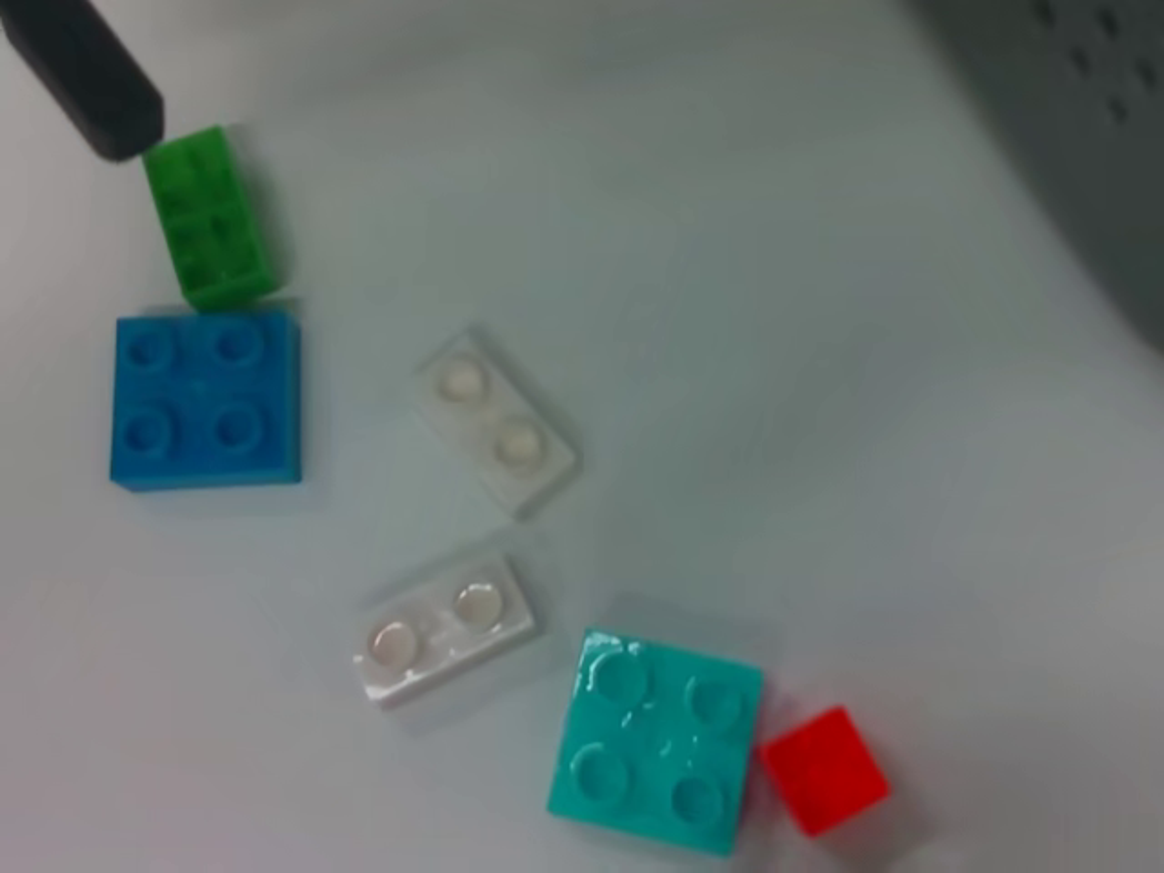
Question: If this image were projected onto a thin screen and watched from behind the screen, would the white block at (462, 617) appear to the right or left of the blue block at (204, 382)?
a: right
b: left
Answer: b

Question: If the dark red block at (822, 768) is tapped gently on its left side as the camera sees it, so it shifts a bit, are the blue block at (204, 382) and the dark red block at (822, 768) closer together or further apart afterwards?
a: closer together
b: further apart
Answer: b

Question: A curtain is lowered over the photo from its top edge. Which of the dark red block at (822, 768) or the white block at (462, 617) gets covered first?
a: the dark red block
b: the white block
Answer: b

Question: Which side of centre, left or right, is the only one the dark red block at (822, 768) is present in?
a: right
b: left
Answer: a

